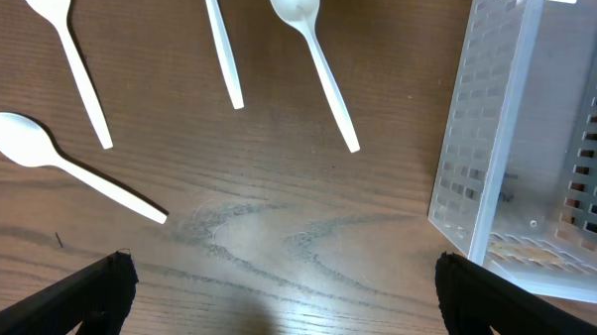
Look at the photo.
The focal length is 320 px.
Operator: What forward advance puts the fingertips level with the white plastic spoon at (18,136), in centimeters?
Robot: 17.4 centimeters from the fingertips.
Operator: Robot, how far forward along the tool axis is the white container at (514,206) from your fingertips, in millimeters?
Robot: That'd be 154 millimeters.
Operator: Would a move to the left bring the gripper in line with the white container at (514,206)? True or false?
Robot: False.
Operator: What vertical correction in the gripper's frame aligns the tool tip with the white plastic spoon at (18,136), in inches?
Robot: The up/down move of the end effector in its own frame that lines it up with the white plastic spoon at (18,136) is 1.1 inches down.
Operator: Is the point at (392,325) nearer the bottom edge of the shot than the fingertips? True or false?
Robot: True.
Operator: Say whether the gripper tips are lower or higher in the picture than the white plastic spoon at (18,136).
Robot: In the picture, the gripper tips appear lower than the white plastic spoon at (18,136).
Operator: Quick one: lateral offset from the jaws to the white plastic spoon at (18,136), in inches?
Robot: Roughly 8.6 inches to the left for the white plastic spoon at (18,136).
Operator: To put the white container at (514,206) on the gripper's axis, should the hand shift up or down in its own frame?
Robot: In the gripper's own frame, pointing straight at the white container at (514,206) requires the gripper to move down.
